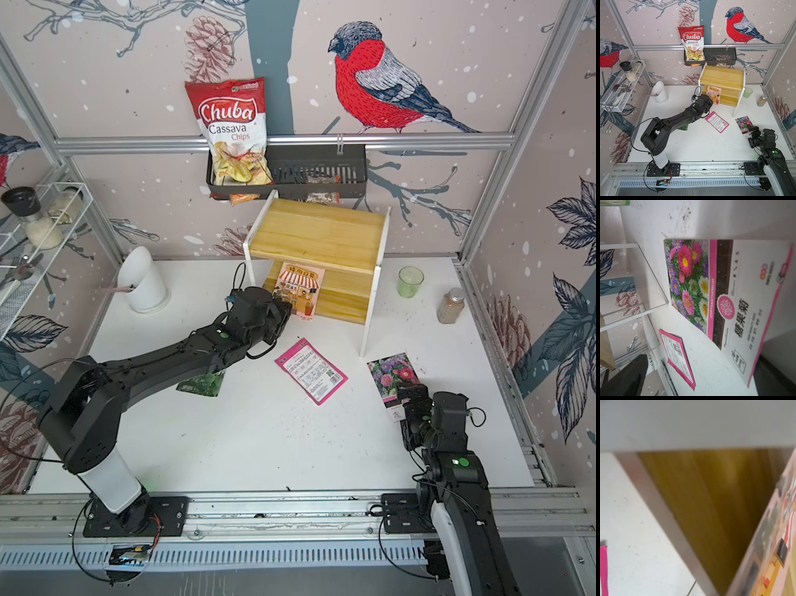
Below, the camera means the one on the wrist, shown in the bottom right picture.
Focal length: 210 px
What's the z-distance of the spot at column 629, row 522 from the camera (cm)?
Roughly 24.7 centimeters
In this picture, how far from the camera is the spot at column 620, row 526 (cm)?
Roughly 24.0 centimeters
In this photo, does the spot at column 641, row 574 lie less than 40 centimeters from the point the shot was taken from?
Yes
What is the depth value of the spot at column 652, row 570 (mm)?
Roughly 279 millimeters
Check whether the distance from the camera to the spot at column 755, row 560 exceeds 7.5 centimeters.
Yes
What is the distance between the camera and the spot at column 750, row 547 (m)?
Roughly 0.092 meters
